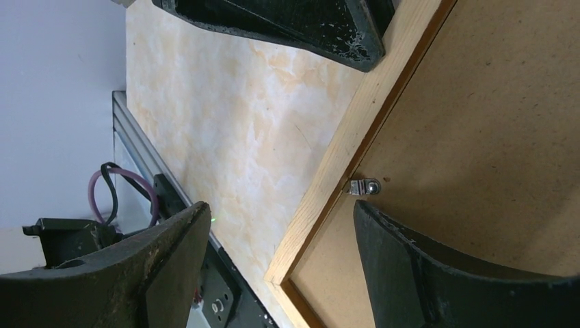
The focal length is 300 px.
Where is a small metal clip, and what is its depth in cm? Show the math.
Position in the image: (367, 186)
Opposite edges: (349, 187), (380, 186)
Size in pixels = sqrt((380 - 349)**2 + (187 - 186)**2) = 31 px
Real size ~ 1.6 cm
Distance = focal length * real size / size in pixels = 300 * 1.6 / 31 = 15.5 cm
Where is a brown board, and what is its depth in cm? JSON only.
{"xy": [472, 157], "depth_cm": 11.0}
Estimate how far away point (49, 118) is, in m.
0.458
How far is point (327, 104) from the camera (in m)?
0.168
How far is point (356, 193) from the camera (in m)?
0.150
